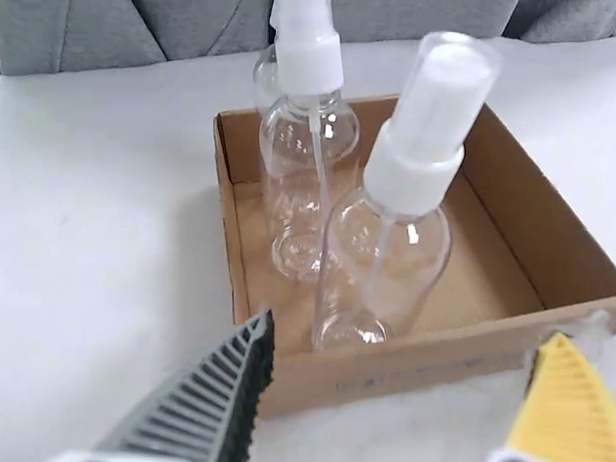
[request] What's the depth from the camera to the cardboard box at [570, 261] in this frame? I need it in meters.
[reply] Roughly 0.196 m
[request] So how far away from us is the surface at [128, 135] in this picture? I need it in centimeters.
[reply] Roughly 26.4 cm
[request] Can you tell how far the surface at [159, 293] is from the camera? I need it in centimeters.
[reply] Roughly 21.0 cm
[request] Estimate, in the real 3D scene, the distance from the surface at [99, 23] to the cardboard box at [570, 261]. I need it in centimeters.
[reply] Roughly 31.6 cm
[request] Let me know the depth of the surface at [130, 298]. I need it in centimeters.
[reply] Roughly 20.8 cm
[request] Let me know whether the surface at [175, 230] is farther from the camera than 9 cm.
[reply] Yes
